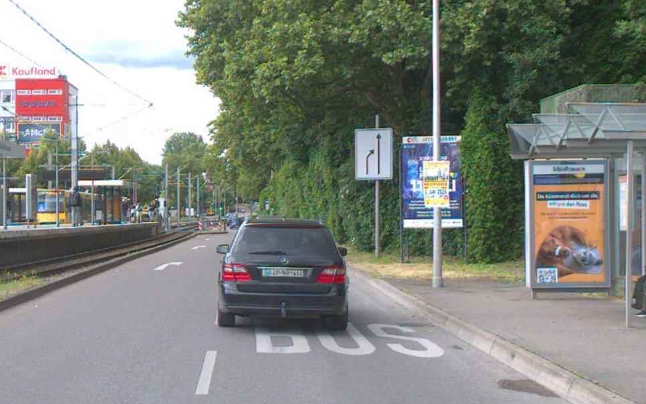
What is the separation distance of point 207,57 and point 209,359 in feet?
96.0

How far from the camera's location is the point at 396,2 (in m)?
38.3

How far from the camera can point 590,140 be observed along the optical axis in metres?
15.2

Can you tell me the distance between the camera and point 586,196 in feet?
59.9

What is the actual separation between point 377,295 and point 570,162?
5.06m

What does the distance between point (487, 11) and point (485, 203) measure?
17.6ft

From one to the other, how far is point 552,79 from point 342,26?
679 centimetres

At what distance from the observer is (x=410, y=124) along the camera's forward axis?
38377 mm

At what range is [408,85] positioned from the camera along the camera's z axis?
40.4 metres

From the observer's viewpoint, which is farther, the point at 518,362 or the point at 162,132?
the point at 162,132

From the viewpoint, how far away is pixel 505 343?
12408mm

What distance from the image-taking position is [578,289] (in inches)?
719

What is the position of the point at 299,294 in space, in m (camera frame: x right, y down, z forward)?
(-0.30, 1.11, 13.64)

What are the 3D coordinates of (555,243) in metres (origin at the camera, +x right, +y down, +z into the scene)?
(3.81, 0.65, 18.22)

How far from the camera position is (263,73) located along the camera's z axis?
33.8 meters

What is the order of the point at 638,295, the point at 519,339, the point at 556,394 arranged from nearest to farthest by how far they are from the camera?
1. the point at 556,394
2. the point at 519,339
3. the point at 638,295

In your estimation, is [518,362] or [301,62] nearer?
[518,362]

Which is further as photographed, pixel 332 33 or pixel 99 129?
pixel 99 129

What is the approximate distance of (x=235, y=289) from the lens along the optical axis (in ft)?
45.1

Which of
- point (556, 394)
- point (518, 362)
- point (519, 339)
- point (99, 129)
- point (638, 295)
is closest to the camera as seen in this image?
point (556, 394)

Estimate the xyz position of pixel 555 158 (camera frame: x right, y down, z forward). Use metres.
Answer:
(3.80, -0.68, 18.21)

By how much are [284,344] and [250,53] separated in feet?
76.6

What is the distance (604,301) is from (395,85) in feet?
73.2
